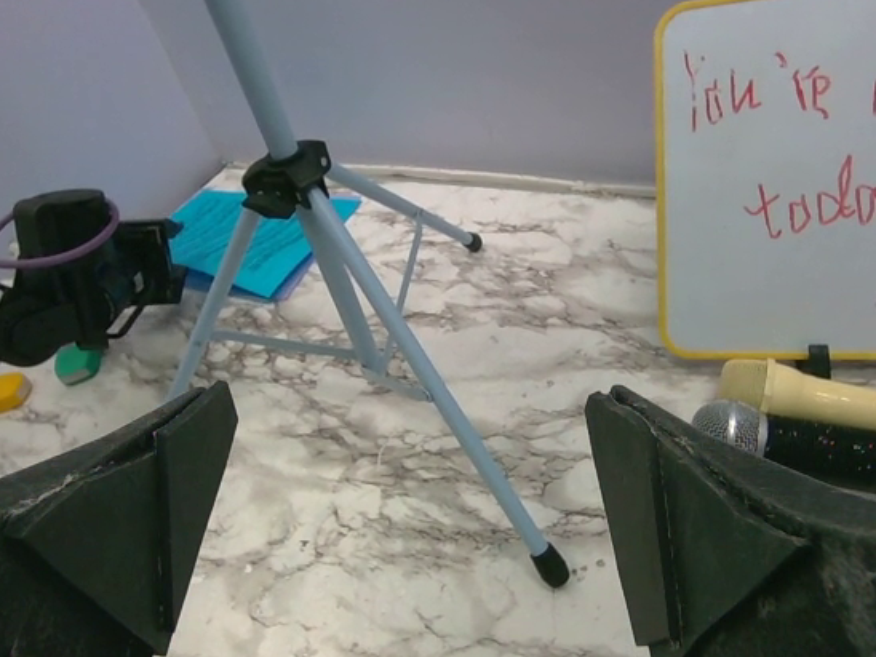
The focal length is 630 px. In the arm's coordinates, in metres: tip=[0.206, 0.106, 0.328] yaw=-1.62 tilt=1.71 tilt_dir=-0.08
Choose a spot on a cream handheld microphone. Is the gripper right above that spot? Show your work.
Cream handheld microphone: at (832, 411)
Going straight down, the gripper lands: below the picture
Offset right in the picture ≈ 0.229 m
Offset up in the picture ≈ 0.183 m
Picture right, in the arm's axes = (cos(yaw), sin(yaw)) = (cos(-1.62), sin(-1.62)) = (-0.049, -0.999)
Picture up, in the arm's axes = (-sin(yaw), cos(yaw)) = (0.999, -0.049)
Move = offset right × picture right + offset up × picture up = 0.229 × (-0.049, -0.999) + 0.183 × (0.999, -0.049) = (0.172, -0.238) m
Goal = tip + move = (0.206, 0.106) + (0.172, -0.238) = (0.378, -0.132) m
Length of the move = √(0.172² + (-0.238)²) = 0.294 m
Lined up (within 0.02 m)? 0.294 ≥ 0.02, so no
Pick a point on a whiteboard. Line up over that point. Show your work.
Whiteboard: at (800, 171)
Going straight down, the gripper lands: below the picture
Offset right in the picture ≈ 0.251 m
Offset up in the picture ≈ 0.326 m
Picture right, in the arm's axes = (cos(yaw), sin(yaw)) = (cos(-1.62), sin(-1.62)) = (-0.049, -0.999)
Picture up, in the arm's axes = (-sin(yaw), cos(yaw)) = (0.999, -0.049)
Move = offset right × picture right + offset up × picture up = 0.251 × (-0.049, -0.999) + 0.326 × (0.999, -0.049) = (0.313, -0.267) m
Goal = tip + move = (0.206, 0.106) + (0.313, -0.267) = (0.519, -0.161) m
Length of the move = √(0.313² + (-0.267)²) = 0.411 m
Lined up already (within 0.02 m)? 0.411 ≥ 0.02, so no
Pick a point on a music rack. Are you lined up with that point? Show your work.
Music rack: at (288, 171)
Going straight down, the gripper lands: below the picture
Offset right in the picture ≈ -0.102 m
Offset up in the picture ≈ 0.258 m
Picture right, in the arm's axes = (cos(yaw), sin(yaw)) = (cos(-1.62), sin(-1.62)) = (-0.049, -0.999)
Picture up, in the arm's axes = (-sin(yaw), cos(yaw)) = (0.999, -0.049)
Move = offset right × picture right + offset up × picture up = -0.102 × (-0.049, -0.999) + 0.258 × (0.999, -0.049) = (0.263, 0.089) m
Goal = tip + move = (0.206, 0.106) + (0.263, 0.089) = (0.469, 0.195) m
Length of the move = √(0.263² + 0.089²) = 0.278 m
Lined up (within 0.02 m)? 0.278 ≥ 0.02, so no
